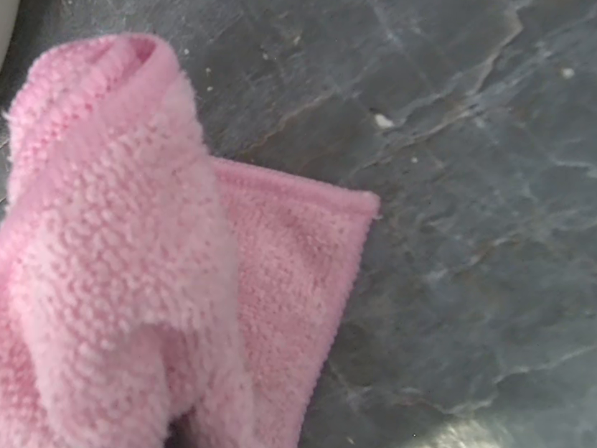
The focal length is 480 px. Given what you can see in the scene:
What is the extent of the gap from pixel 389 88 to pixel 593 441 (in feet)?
0.288

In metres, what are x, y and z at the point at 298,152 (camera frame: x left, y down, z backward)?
(0.001, -0.019, -0.146)

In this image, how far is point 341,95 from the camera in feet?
0.466

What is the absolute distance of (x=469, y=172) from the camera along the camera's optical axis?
13.9 cm

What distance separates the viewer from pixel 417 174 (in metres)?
0.141

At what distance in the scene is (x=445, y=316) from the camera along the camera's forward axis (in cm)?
14.5

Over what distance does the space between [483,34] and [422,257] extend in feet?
0.173

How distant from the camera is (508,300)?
0.142m

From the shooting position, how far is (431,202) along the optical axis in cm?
14.2

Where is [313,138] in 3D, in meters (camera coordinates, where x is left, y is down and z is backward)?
(-0.003, -0.023, -0.145)

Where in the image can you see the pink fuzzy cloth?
(127,231)

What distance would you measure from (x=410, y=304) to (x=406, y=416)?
0.029 m

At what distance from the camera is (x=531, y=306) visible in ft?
0.464

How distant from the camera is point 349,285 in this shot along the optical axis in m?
0.147

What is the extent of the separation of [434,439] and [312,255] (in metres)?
0.053
